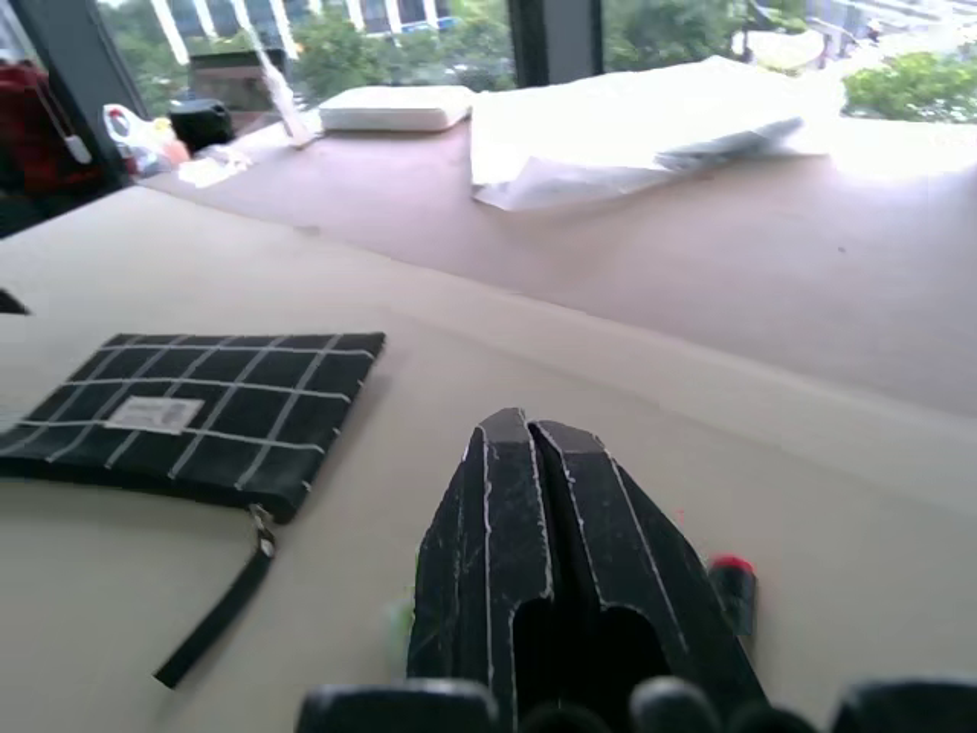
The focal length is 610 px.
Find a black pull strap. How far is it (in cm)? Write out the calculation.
Location: (252, 573)
Opposite edges: (173, 688), (266, 527)
Size in pixels = sqrt((266 - 173)^2 + (688 - 527)^2) = 186 px
Actual size ≈ 7.0 cm
Depth = focal length * actual size / size in pixels = 610 * 7.0 / 186 = 23.0 cm
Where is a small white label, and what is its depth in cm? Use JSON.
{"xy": [168, 416], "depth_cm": 32.8}
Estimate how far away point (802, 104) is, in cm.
50.0
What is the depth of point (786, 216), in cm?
43.7
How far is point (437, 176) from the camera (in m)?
0.608
